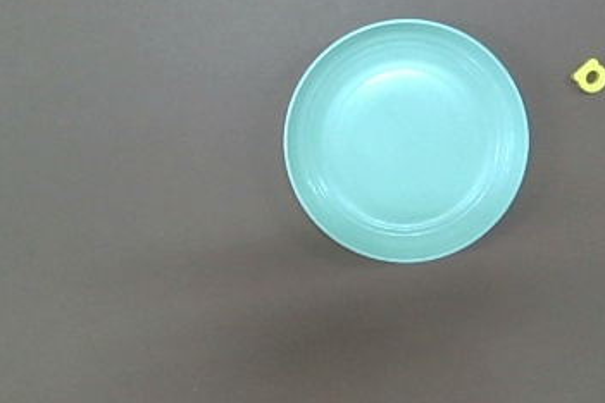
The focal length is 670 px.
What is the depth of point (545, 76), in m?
0.56
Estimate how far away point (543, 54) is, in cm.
55.5
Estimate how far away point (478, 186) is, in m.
0.56
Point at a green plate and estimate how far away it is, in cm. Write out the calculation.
Pixel: (409, 126)
Edge pixels: (285, 140), (528, 140)
Size in the image = 528 - 285 = 243 px
Physical size ~ 19.6 cm
Depth = focal length * physical size / size in the image = 670 * 19.6 / 243 = 54.0 cm
